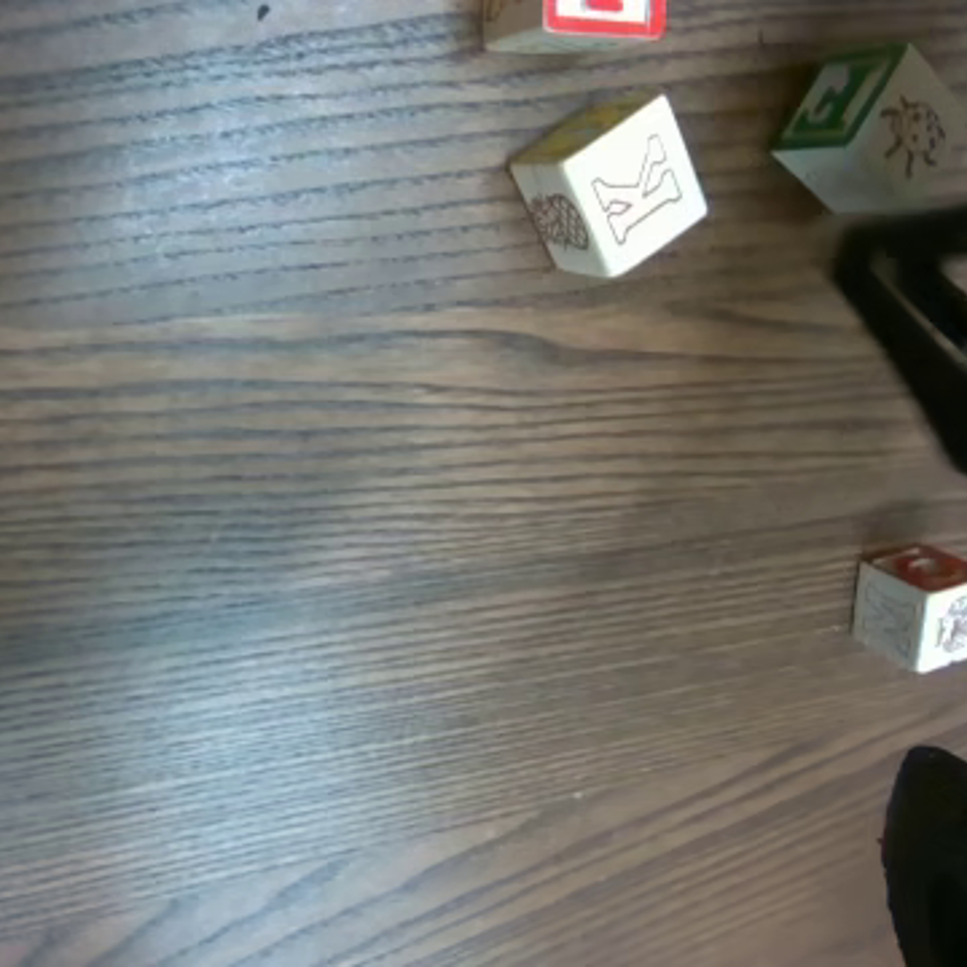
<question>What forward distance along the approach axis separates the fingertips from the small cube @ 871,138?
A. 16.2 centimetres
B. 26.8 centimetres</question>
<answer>A.</answer>
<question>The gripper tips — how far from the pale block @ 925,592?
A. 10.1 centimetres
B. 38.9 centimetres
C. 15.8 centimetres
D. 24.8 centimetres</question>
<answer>D.</answer>
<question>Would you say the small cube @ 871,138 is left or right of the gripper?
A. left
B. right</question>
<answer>B.</answer>
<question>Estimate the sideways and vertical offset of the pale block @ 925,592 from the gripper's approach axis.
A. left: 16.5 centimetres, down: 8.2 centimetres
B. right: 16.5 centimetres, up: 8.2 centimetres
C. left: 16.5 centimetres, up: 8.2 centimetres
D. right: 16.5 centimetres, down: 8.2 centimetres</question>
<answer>D.</answer>
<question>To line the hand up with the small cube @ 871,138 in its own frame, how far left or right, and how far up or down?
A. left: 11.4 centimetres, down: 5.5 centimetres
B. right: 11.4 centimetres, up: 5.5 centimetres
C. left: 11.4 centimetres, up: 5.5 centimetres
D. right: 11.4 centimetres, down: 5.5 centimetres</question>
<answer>B.</answer>
